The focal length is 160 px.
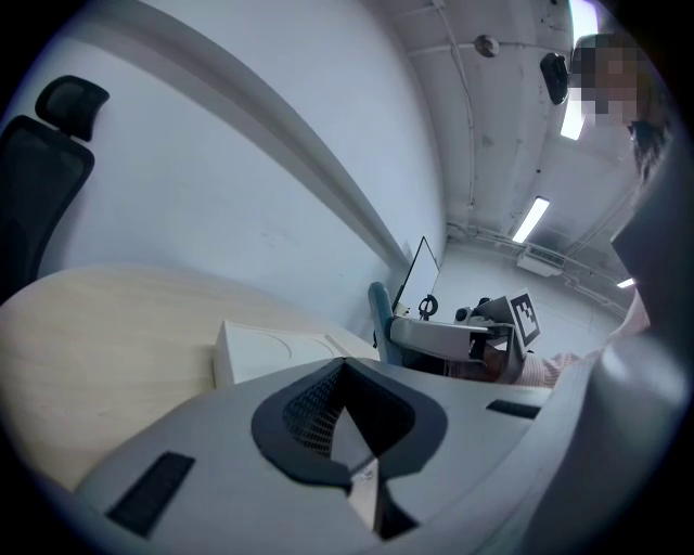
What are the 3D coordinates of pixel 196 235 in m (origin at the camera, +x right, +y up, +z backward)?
(-0.591, 0.149, -0.512)

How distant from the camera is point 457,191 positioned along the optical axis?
235.9 centimetres

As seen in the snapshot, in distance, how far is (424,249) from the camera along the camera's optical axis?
1.712 m

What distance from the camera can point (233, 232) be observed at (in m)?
0.626

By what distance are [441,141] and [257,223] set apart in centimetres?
251.3

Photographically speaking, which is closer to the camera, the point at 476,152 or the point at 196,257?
the point at 196,257

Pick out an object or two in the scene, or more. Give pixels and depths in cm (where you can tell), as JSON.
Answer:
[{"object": "box", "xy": [272, 351], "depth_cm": 23.8}, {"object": "counter", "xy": [97, 325]}]

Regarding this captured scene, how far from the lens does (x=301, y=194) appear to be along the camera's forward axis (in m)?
0.815

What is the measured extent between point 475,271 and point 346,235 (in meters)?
3.858

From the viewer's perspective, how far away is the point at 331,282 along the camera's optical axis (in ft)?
4.053

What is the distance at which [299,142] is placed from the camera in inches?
26.04

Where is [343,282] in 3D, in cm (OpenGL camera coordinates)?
(-1.6, -7.7, -135.4)

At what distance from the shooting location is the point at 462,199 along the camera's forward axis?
2465 millimetres

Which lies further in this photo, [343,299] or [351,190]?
[343,299]

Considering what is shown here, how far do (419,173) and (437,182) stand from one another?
0.862 meters

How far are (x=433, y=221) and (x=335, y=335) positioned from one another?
2.442 metres

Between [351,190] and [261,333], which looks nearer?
[261,333]

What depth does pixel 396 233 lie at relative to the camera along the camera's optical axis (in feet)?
4.733
